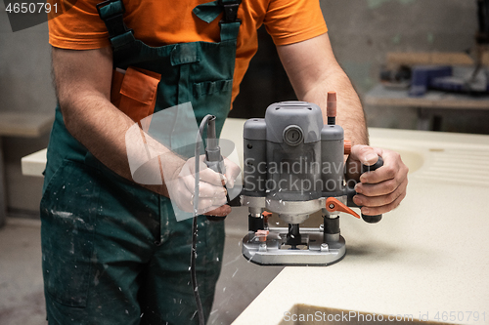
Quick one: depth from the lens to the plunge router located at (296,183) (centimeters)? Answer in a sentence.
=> The plunge router located at (296,183) has a depth from the camera of 117.3 centimeters.
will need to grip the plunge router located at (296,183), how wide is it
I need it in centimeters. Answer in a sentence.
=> The plunge router located at (296,183) has a width of 27.0 centimeters.
